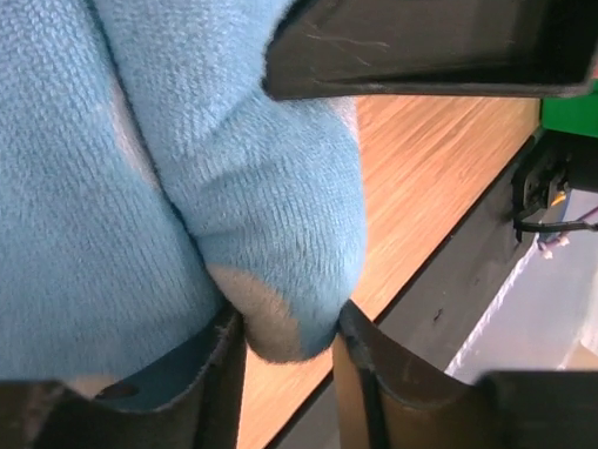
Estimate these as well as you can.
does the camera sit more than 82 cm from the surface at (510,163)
no
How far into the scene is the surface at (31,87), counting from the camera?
9 cm
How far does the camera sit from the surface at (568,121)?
35 cm
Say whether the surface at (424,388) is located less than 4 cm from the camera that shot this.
no
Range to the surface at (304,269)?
12 cm
